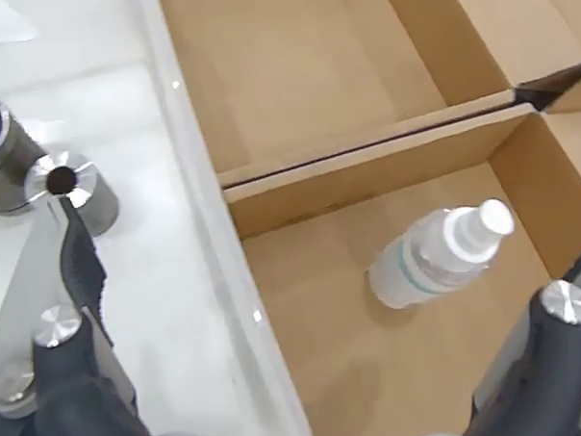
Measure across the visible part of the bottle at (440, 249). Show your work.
Real span ≈ 3.8 cm
Edges: (422, 217), (462, 287)
Span in pixels = √((462 - 422)² + (287 - 217)²) = 81 px
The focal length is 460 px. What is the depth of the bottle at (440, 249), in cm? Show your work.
Depth = focal length · real span / span in pixels = 460 · 3.8 / 81 = 21.6 cm
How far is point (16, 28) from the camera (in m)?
0.281
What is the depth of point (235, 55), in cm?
35.6
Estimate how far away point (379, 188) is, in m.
0.311
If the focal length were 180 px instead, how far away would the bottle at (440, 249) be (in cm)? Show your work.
Depth = focal length · real span / span in pixels = 180 · 3.8 / 81 = 8.4 cm
